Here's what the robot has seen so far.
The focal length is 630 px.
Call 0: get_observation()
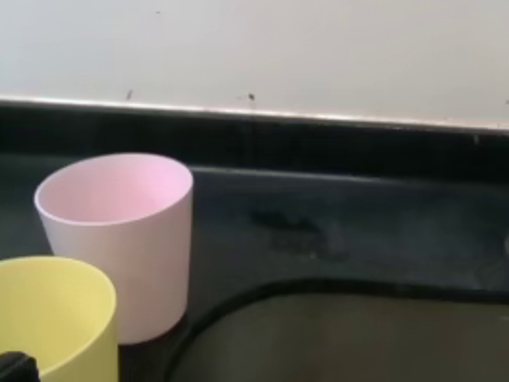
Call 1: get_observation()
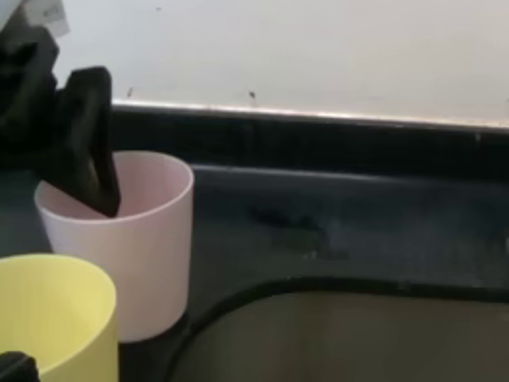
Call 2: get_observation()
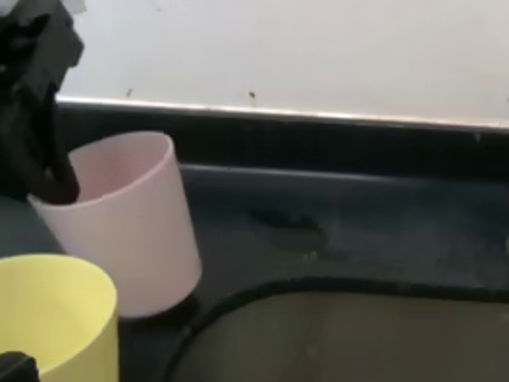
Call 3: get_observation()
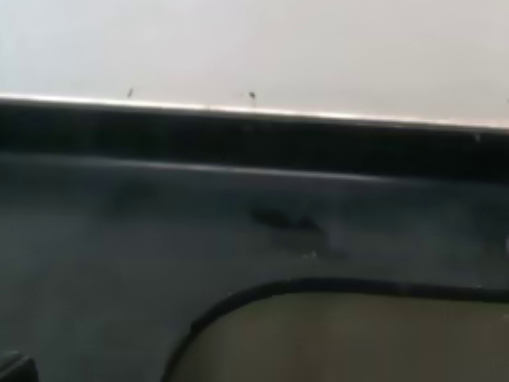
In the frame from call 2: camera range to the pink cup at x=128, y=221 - 32cm.
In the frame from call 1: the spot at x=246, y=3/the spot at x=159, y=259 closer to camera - The spot at x=159, y=259.
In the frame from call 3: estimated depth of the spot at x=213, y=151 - 52cm.
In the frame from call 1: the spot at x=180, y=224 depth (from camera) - 34cm.
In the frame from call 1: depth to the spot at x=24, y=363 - 10cm.
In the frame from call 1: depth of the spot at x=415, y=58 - 47cm.
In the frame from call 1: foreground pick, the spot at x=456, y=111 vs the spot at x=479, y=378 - The spot at x=479, y=378.
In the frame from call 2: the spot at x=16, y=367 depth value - 10cm.
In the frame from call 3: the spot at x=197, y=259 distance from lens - 42cm.
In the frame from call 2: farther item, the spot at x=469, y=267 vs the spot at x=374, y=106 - The spot at x=374, y=106.
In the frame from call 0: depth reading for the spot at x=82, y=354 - 23cm.
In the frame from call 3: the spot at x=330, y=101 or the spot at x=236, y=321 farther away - The spot at x=330, y=101.
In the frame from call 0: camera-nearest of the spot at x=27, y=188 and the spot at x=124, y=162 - The spot at x=124, y=162.
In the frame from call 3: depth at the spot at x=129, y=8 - 49cm.
